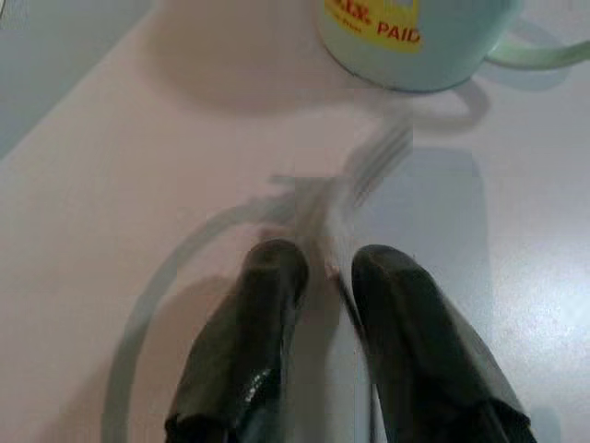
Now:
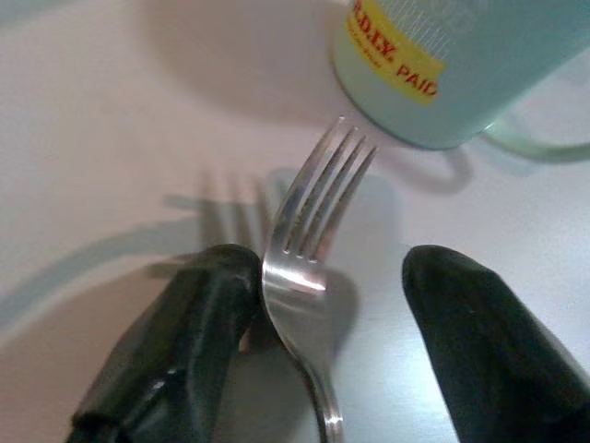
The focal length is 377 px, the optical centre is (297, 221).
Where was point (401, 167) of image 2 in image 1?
[411, 118]
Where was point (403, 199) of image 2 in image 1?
[418, 147]
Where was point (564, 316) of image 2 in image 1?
out of view
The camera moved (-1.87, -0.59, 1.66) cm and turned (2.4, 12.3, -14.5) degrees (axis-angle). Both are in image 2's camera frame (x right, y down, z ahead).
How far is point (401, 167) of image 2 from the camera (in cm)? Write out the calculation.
Match in image 1: (411, 118)
Lens distortion: small
With the camera's turn undone = (411, 118) rotated by (-2.4, -12.3, 14.5) degrees = (346, 159)
Shift in x = 346 - 401 = -55 px
Pixels from centre = 346 - 297 = 49 px
Depth = (focal length * move right - pixels from centre * move ahead) / shift = (377 * (-1.87) - 49 * 1.66) / (-55) = (-704.99 - 81.34) / (-55) = -786.33 / (-55) = 14.3 cm
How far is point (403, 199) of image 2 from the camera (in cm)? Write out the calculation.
Match in image 1: (418, 147)
Lens distortion: small
With the camera's turn undone = (418, 147) rotated by (-2.4, -12.3, 14.5) degrees = (345, 187)
Shift in x = 345 - 403 = -58 px
Pixels from centre = 345 - 297 = 48 px
Depth = (focal length * move right - pixels from centre * move ahead) / shift = (377 * (-1.87) - 48 * 1.66) / (-58) = (-704.99 - 79.68) / (-58) = -784.67 / (-58) = 13.5 cm
